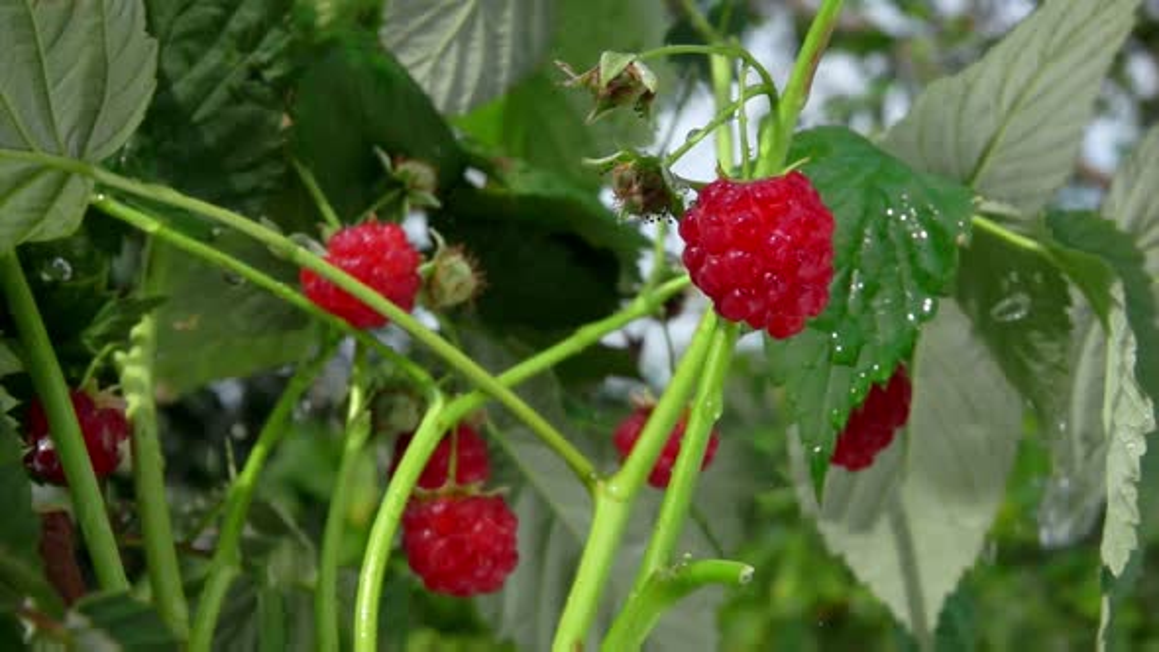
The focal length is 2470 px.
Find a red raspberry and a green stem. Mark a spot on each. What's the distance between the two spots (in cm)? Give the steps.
Red raspberry: pixel (761, 250), depth ≈ 31.9 cm
Green stem: pixel (336, 279), depth ≈ 33.3 cm
Offset across the image ≈ 5.6 cm
Depth offset = 33.3 - 31.9 = 1.4 cm
Distance = sqrt(offset across the image^2 + depth offset^2) = sqrt(5.6^2 + 1.4^2) = 5.8 cm
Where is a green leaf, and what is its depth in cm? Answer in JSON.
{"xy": [865, 277], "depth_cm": 35.3}
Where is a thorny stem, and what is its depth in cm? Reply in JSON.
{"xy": [152, 476], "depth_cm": 34.9}
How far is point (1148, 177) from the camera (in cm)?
44.8
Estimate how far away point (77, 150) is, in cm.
32.7
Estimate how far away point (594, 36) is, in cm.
46.7
